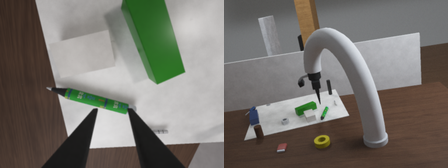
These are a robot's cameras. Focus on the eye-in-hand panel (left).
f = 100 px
how far away is the surface at (205, 1) from the camera in this shot
About 13.5 cm

The marker at pixel (93, 100) is it farther from camera than the surface at (176, 126)?
No

What distance separates the block at pixel (83, 54) from the camera?
About 12.7 cm

Depth of the surface at (124, 150) from the viewer?
About 21.3 cm

Say which is nearer to the lens: the surface at (165, 97) or the surface at (94, 12).
The surface at (94, 12)

